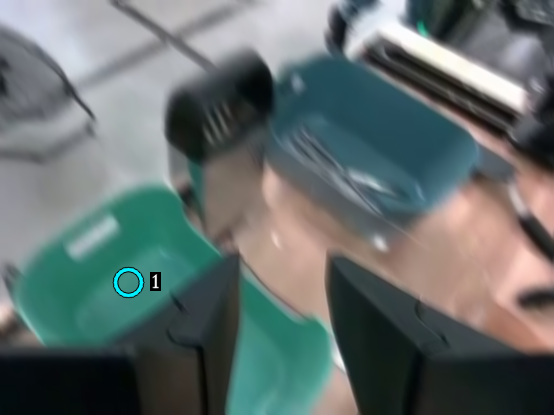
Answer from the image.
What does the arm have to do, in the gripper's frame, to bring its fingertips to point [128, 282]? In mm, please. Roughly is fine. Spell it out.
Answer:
Left by one hundred sixty-four millimetres; down by one hundred eighty-seven millimetres; forward by three hundred seven millimetres
